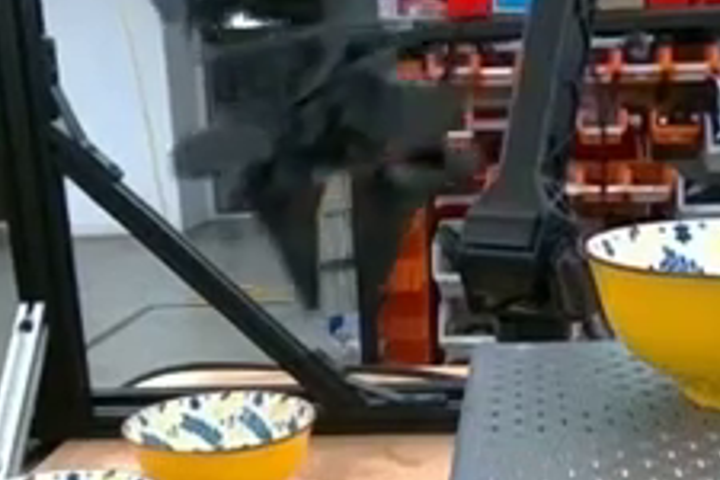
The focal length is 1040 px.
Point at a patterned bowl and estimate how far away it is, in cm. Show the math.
Position in the image: (222, 440)
Endpoints: (139, 452), (305, 452)
Apparent span = 305 - 139 = 166 px
Actual span ≈ 10.2 cm
Distance = focal length * actual span / apparent span = 1040 * 10.2 / 166 = 63.9 cm
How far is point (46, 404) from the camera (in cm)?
79.2
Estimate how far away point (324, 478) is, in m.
0.717
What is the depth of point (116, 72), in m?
4.473
